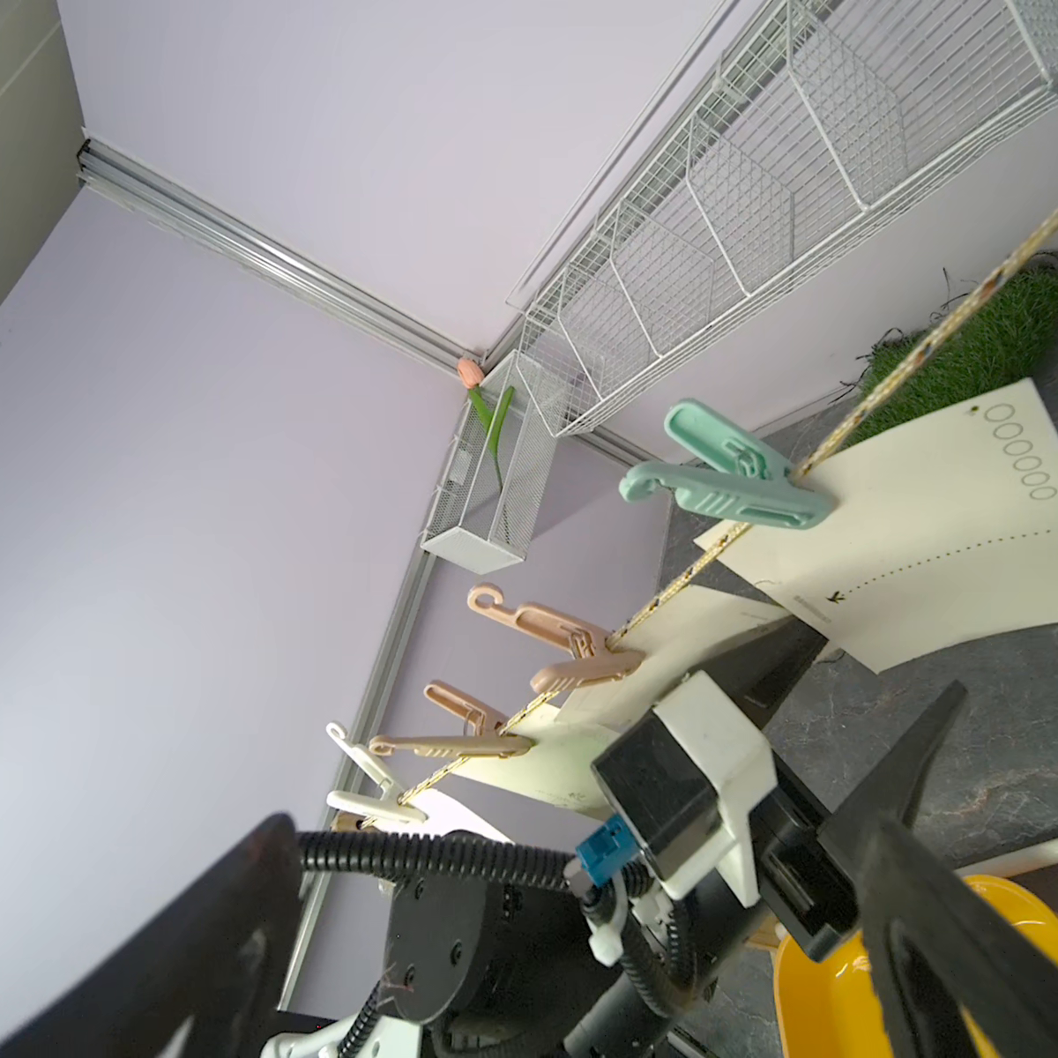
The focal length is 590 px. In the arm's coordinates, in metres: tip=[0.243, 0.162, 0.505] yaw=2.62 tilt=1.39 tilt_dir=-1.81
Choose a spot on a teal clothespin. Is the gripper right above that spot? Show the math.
Teal clothespin: pixel (729, 480)
Spot straight below the gripper: right of the image
Gap right in the image ≈ 0.016 m, ignoring height (the point only appears left of the landing spot because of the viewpoint)
Gap up in the image ≈ 0.093 m
Image right, in the arm's axes = (cos(yaw), sin(yaw)) = (cos(2.62), sin(2.62)) = (-0.867, 0.498)
Image up, in the arm's axes = (-sin(yaw), cos(yaw)) = (-0.498, -0.867)
Move = gap right × image right + gap up × image up = 0.016 × (-0.867, 0.498) + 0.093 × (-0.498, -0.867) = (-0.060, -0.073) m
Target = tip + move = (0.243, 0.162) + (-0.060, -0.073) = (0.183, 0.089) m
Distance to move = √((-0.060)² + (-0.073)²) = 0.094 m
Lined up (within 0.02 m)? 0.094 ≥ 0.02, so no
